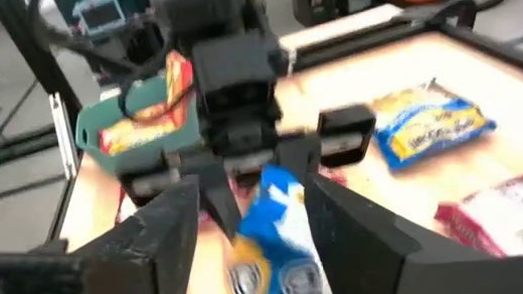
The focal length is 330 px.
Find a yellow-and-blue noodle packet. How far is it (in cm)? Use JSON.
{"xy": [429, 120], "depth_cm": 40.9}
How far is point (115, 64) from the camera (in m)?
0.590
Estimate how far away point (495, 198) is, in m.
0.301
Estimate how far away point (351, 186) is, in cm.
39.7
